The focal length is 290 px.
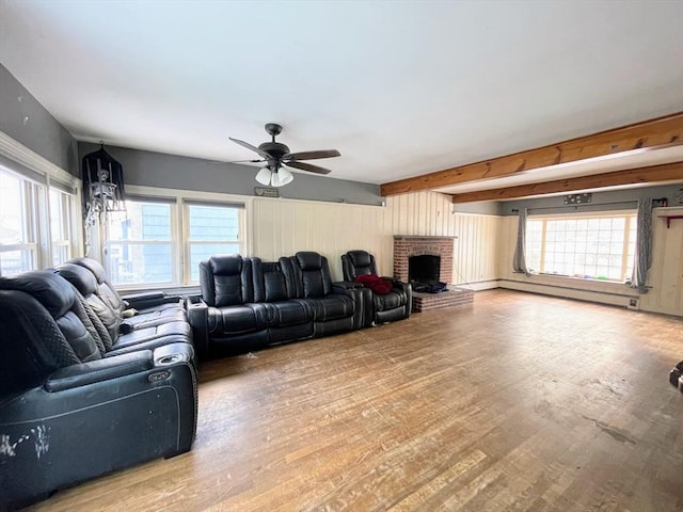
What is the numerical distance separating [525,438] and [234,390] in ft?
7.43

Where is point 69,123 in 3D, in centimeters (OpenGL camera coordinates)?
(-266, 130, -281)

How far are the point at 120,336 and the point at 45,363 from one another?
38.0 inches

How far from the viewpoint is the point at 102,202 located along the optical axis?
3340 millimetres

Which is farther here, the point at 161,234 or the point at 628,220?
the point at 628,220

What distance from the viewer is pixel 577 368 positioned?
299cm

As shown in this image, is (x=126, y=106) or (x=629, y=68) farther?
(x=126, y=106)

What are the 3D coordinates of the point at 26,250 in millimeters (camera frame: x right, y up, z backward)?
(-2534, 47, -2307)

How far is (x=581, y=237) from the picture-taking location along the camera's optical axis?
6.45 m

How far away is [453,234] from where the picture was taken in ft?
23.0

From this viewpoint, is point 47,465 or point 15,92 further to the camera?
point 15,92

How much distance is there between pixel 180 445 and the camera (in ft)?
5.79

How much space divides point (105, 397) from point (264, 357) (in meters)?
1.77

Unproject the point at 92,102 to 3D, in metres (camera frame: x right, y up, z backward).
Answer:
(-2.05, 1.26, -2.37)

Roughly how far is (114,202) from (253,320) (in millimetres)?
2184

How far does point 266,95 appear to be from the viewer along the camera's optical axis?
2.17 m

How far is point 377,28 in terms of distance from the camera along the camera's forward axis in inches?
57.2

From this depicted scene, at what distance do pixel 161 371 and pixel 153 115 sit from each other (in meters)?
2.24

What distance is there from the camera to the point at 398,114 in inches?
98.2

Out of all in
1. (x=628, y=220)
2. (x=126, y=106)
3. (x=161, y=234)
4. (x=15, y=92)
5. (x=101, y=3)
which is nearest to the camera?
(x=101, y=3)

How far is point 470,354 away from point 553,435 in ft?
4.45

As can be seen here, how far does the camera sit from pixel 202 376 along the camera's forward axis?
2816mm

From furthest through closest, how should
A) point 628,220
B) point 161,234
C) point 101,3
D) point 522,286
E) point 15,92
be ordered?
point 522,286 > point 628,220 > point 161,234 > point 15,92 > point 101,3
